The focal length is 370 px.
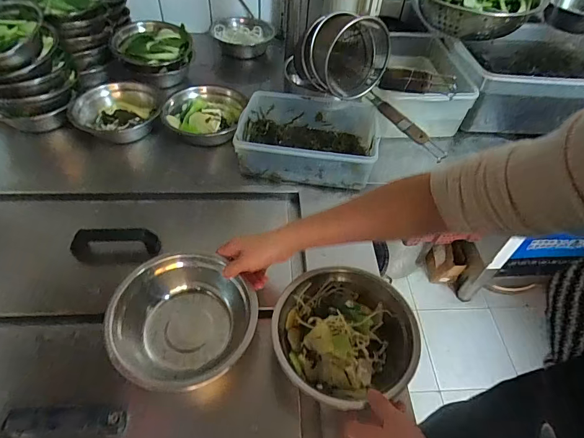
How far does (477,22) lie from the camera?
2.696 ft

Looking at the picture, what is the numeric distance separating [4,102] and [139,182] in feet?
0.989

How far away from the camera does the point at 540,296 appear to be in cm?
140.7

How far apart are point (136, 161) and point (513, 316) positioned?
1435mm

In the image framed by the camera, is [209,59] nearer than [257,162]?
No

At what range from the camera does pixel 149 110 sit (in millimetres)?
845

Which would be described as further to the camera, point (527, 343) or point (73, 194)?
point (527, 343)

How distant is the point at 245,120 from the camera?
757 mm

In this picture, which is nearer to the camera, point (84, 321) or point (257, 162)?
point (84, 321)

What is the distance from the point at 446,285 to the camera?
1.500m

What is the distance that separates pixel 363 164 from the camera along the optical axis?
690 millimetres

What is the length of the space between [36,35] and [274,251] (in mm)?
625

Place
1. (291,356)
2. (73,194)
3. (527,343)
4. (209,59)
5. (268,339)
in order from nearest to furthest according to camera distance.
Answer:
(291,356) → (268,339) → (73,194) → (209,59) → (527,343)

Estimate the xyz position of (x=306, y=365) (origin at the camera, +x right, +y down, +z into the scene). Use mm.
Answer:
(19, 189, 480)

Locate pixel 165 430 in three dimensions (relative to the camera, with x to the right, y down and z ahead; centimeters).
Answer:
(-16.1, 26.9, 47.3)

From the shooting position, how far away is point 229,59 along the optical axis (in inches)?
41.60

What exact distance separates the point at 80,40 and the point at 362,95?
639 mm

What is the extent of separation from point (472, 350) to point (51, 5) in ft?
5.500

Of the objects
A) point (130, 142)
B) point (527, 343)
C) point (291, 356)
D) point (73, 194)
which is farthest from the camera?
point (527, 343)

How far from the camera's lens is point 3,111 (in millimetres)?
769

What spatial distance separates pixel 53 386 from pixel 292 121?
65.4cm

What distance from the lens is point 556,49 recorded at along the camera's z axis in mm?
981

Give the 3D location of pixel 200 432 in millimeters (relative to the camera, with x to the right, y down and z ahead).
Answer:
(-118, 275, 480)
